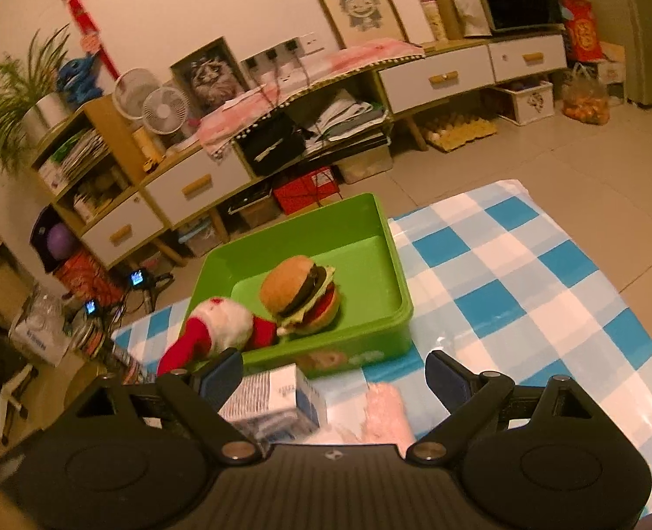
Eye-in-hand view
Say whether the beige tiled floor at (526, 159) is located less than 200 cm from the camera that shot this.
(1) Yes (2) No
1
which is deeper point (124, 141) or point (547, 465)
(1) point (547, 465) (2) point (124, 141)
2
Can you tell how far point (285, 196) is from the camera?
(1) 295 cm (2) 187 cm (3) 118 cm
3
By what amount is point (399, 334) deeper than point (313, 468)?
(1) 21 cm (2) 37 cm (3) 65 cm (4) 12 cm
1
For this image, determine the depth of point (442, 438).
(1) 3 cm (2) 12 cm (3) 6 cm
3
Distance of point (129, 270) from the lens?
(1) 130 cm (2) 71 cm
1
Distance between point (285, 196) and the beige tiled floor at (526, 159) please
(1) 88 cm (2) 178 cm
1
